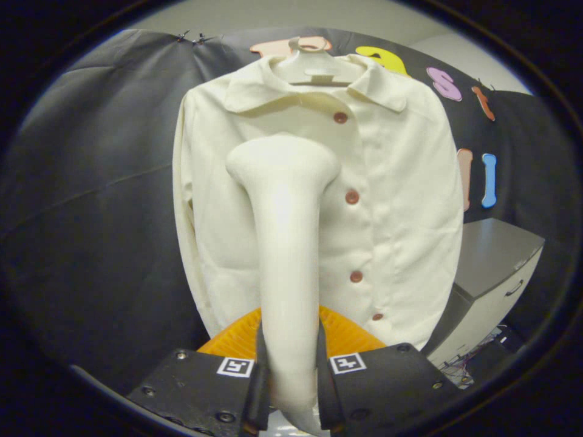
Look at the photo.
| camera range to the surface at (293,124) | 19 centimetres |
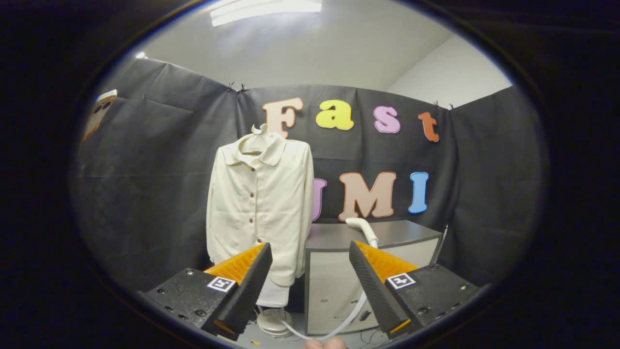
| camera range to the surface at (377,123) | 90 centimetres |
